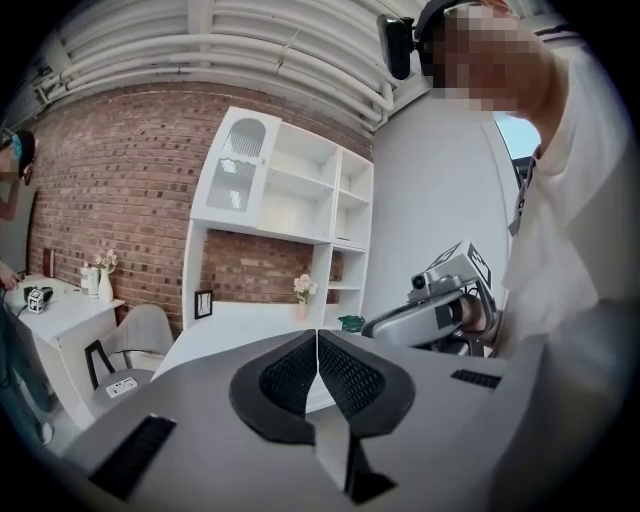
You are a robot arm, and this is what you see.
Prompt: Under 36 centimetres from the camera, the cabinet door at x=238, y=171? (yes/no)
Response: no

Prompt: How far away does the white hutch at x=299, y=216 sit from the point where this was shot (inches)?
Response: Estimated at 39.5 inches.

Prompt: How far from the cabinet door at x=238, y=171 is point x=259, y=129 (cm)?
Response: approx 28.1 centimetres

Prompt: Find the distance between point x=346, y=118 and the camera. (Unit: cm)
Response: Maybe 130.2 centimetres.

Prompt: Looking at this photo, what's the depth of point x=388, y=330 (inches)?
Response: Roughly 4.1 inches.

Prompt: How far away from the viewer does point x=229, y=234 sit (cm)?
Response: Estimated at 87.1 centimetres.

